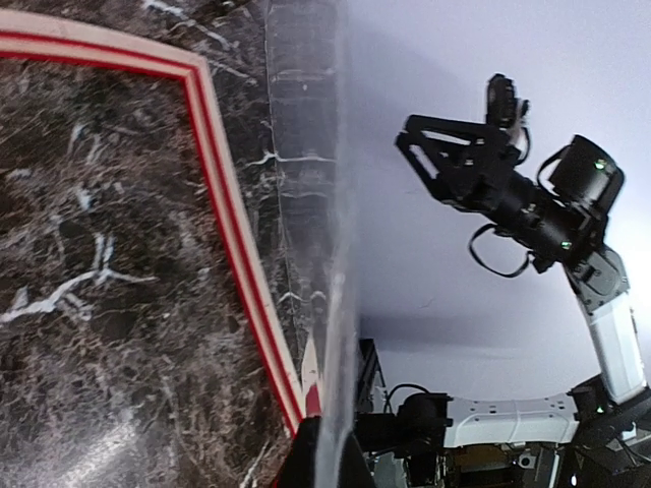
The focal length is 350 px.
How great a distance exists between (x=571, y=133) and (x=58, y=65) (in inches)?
25.96

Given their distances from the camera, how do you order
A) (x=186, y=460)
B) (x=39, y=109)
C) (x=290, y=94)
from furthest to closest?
(x=290, y=94) → (x=186, y=460) → (x=39, y=109)

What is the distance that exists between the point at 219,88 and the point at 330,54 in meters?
0.280

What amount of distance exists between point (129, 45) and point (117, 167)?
96 mm

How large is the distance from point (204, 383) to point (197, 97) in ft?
0.814

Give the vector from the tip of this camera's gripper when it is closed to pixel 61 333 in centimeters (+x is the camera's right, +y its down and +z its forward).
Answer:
(-14.4, -0.5, 6.0)

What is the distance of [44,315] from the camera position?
14.5 cm

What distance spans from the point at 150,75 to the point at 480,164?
283 mm

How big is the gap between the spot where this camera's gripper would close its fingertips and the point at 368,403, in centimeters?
52.8

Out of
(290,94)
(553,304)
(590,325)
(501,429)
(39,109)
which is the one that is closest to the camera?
(39,109)

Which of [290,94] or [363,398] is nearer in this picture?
[290,94]

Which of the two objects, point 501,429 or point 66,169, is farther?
point 501,429

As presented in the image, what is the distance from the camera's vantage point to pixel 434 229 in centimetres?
57.8

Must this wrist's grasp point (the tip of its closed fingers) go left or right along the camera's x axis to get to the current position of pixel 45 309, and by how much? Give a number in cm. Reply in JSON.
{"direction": "left", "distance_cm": 14.9}

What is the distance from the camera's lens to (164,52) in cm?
24.0

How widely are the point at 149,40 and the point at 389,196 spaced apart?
1.465 feet

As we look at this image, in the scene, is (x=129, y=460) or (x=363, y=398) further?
(x=363, y=398)

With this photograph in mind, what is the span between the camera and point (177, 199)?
10.36 inches

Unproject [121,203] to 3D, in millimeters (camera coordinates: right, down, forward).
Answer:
(-132, -28, 210)

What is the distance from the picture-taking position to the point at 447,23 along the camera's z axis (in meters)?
0.467

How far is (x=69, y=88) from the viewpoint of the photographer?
0.173 meters

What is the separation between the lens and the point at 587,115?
430 millimetres

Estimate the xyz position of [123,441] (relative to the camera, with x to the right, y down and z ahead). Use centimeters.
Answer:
(-11.9, 12.1, 16.9)

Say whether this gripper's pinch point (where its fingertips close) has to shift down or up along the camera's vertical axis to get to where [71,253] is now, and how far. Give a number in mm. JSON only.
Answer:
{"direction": "up", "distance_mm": 49}

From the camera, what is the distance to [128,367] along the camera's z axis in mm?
190

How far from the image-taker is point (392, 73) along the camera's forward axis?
523 mm

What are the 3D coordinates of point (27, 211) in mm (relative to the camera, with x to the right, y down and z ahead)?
(-158, -18, 145)
